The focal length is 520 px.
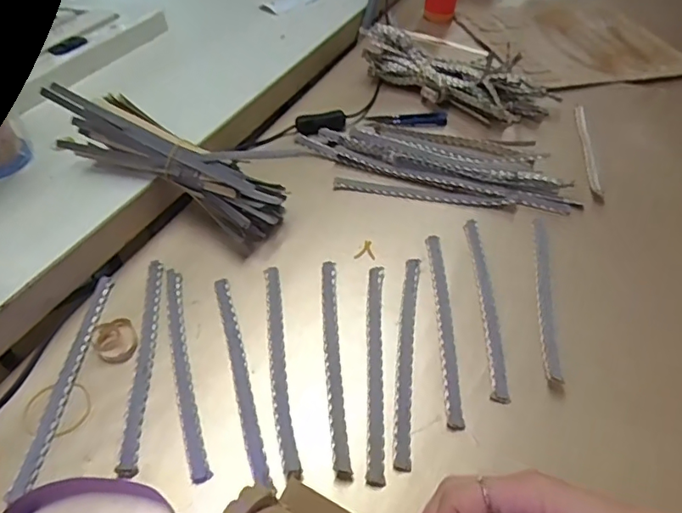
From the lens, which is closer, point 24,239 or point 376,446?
point 376,446

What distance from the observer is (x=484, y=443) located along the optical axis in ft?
1.238

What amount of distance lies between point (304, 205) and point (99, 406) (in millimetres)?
266

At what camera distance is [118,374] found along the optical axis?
0.406m

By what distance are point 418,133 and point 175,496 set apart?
45.4cm

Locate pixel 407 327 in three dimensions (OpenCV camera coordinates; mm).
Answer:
(56, 60, 440)

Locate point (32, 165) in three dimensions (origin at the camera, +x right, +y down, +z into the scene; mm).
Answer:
(-312, -92, 529)

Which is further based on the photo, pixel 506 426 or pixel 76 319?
pixel 76 319

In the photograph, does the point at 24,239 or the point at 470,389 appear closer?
the point at 470,389

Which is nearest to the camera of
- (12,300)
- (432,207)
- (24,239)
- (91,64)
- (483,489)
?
(483,489)

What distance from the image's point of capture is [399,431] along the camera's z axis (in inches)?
14.88

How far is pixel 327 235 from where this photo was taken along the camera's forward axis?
0.510m

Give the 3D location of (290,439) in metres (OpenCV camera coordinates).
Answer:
(-0.035, 0.128, 0.368)

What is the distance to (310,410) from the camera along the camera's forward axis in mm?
387

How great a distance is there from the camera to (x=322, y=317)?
443 mm

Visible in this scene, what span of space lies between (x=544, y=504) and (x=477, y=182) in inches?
14.65

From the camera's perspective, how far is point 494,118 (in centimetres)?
63.6

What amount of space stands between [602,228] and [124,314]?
0.481 m

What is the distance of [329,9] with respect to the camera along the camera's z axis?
842 millimetres

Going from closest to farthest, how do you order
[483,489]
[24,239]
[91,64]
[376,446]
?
[483,489]
[376,446]
[24,239]
[91,64]

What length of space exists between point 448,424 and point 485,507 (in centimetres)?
13.0

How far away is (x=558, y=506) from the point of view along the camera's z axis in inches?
9.55

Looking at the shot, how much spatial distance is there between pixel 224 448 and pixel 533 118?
1.752 feet
